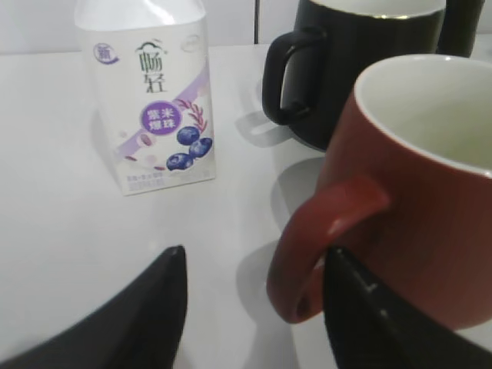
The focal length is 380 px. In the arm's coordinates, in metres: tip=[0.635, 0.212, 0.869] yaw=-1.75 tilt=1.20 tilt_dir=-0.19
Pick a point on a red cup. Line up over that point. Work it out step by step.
Red cup: pixel (402, 197)
Going straight down, the gripper lands at: (248, 337)
Gap right in the picture ≈ 0.045 m
Gap up in the picture ≈ 0.013 m
Picture right, in the arm's axes = (cos(yaw), sin(yaw)) = (cos(-1.75), sin(-1.75)) = (-0.178, -0.984)
Picture up, in the arm's axes = (-sin(yaw), cos(yaw)) = (0.984, -0.178)
Move = gap right × picture right + gap up × picture up = 0.045 × (-0.178, -0.984) + 0.013 × (0.984, -0.178) = (0.005, -0.047) m
Goal = tip + move = (0.635, 0.212) + (0.005, -0.047) = (0.640, 0.165) m
Length of the move = √(0.005² + (-0.047)²) = 0.047 m
Lined up before the move (within 0.02 m)? 0.047 ≥ 0.02, so no
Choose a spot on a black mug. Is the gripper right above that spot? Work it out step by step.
Black mug: pixel (339, 38)
Going straight down, the gripper lands at: (248, 337)
Gap right in the picture ≈ 0.045 m
Gap up in the picture ≈ 0.129 m
Picture right, in the arm's axes = (cos(yaw), sin(yaw)) = (cos(-1.75), sin(-1.75)) = (-0.178, -0.984)
Picture up, in the arm's axes = (-sin(yaw), cos(yaw)) = (0.984, -0.178)
Move = gap right × picture right + gap up × picture up = 0.045 × (-0.178, -0.984) + 0.129 × (0.984, -0.178) = (0.119, -0.067) m
Goal = tip + move = (0.635, 0.212) + (0.119, -0.067) = (0.754, 0.145) m
Length of the move = √(0.119² + (-0.067)²) = 0.137 m
Lined up (within 0.02 m)? 0.137 ≥ 0.02, so no
